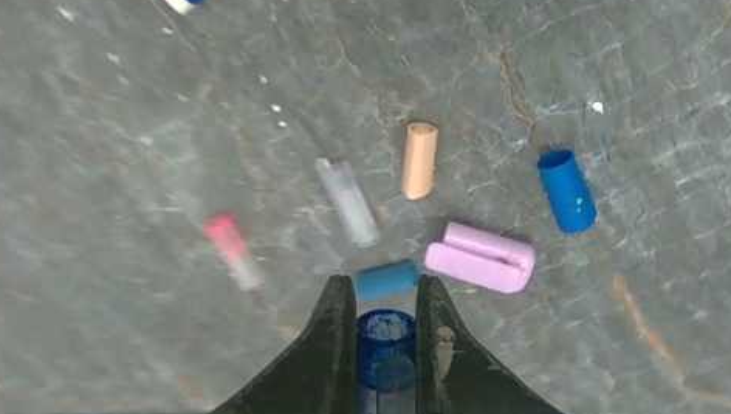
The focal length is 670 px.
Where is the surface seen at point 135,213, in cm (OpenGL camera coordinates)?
(-11.7, -0.3, -34.8)

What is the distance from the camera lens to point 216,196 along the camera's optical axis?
325 millimetres

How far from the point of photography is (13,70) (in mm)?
320

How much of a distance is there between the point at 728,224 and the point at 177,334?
0.292 m

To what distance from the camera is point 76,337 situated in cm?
41.9

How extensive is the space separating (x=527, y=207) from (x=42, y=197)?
0.252m

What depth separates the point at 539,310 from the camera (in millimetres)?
307

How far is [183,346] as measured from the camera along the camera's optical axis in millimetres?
394

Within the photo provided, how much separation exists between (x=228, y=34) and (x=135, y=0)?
42mm

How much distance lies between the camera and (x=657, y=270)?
0.910 feet

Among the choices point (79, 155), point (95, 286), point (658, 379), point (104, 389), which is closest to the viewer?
point (658, 379)

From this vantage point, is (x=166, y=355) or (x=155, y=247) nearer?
(x=155, y=247)

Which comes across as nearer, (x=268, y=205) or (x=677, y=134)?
(x=677, y=134)

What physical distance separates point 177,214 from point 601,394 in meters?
0.228

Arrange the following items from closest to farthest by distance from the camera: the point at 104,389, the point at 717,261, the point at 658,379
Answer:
the point at 717,261 → the point at 658,379 → the point at 104,389

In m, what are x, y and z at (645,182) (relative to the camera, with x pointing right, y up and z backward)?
(0.110, 0.010, -0.258)

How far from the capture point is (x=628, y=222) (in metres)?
0.269

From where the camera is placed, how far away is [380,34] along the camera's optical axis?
0.258 metres

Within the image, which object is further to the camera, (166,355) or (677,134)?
(166,355)

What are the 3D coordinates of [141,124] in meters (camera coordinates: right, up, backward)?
(-0.104, 0.038, -0.316)

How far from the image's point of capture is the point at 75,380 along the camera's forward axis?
1.461 feet

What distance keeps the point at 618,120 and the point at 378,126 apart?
0.095 meters

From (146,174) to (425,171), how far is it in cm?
14.3
